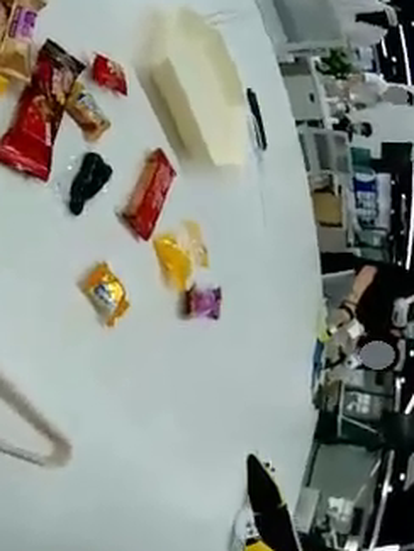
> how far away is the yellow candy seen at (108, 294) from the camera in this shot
Approx. 23cm.
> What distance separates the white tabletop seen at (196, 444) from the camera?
Approx. 39cm.
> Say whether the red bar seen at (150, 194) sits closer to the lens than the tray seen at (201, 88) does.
Yes.
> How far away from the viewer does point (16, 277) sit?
Approx. 18cm.
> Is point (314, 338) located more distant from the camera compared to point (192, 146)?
Yes.
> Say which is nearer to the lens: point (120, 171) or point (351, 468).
Point (120, 171).
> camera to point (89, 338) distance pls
Approx. 23cm.
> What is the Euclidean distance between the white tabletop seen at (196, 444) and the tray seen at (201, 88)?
Approx. 42cm.
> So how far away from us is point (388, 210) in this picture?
Approx. 518cm.
